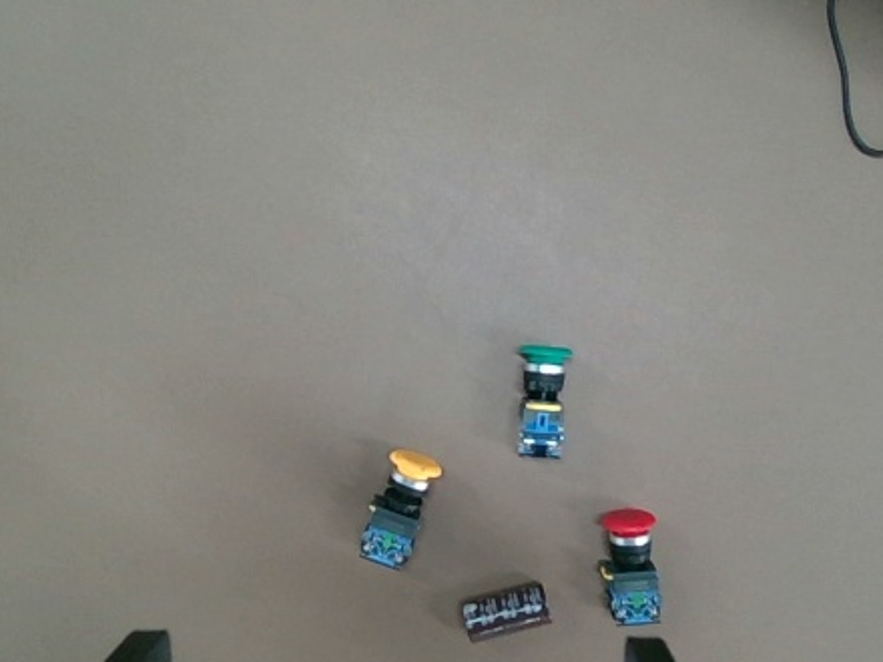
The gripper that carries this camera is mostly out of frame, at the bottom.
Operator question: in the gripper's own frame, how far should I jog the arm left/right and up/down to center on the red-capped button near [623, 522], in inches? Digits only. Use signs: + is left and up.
-5.3, -3.6
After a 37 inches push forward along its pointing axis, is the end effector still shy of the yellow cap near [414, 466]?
Nope.
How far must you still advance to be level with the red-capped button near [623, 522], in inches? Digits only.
15.1
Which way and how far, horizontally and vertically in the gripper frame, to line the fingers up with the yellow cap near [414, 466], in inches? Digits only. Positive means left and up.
0.6, -2.0
